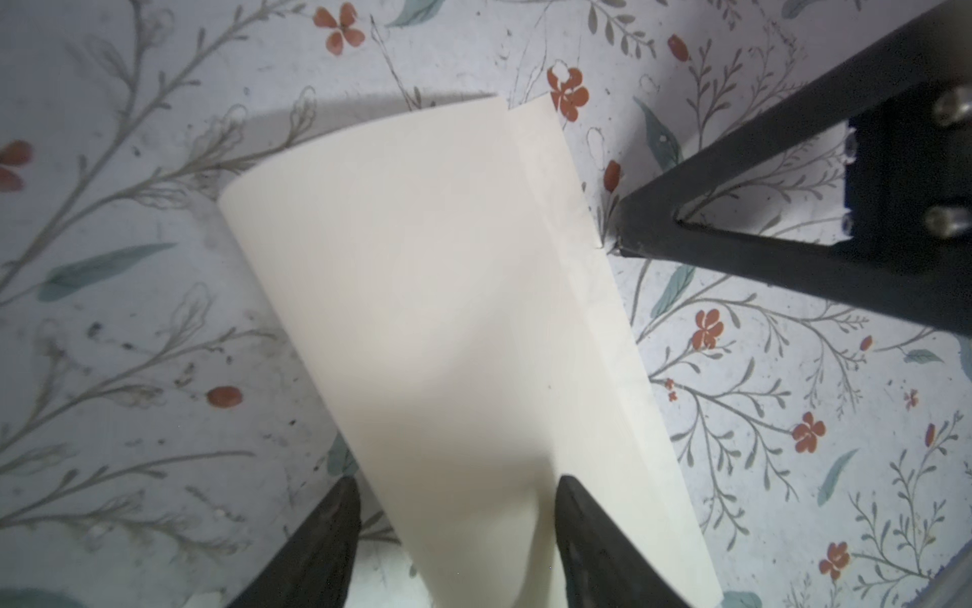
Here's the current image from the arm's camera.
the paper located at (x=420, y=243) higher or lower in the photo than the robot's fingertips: higher
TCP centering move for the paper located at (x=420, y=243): 9mm to the left and 60mm up
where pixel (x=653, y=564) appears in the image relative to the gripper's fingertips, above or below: below
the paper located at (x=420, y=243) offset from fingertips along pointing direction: 25mm
